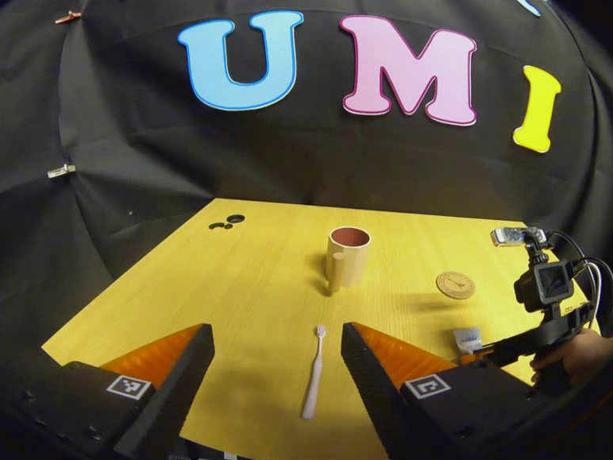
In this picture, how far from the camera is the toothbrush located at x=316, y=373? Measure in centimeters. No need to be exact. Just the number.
28
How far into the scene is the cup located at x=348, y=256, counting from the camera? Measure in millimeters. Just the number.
414
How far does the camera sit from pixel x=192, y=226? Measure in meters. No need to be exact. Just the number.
0.63
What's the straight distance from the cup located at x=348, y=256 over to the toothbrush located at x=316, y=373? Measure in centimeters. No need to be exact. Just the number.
21
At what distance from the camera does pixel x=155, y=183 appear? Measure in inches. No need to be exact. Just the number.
27
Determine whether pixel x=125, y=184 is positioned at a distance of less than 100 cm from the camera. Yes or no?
yes
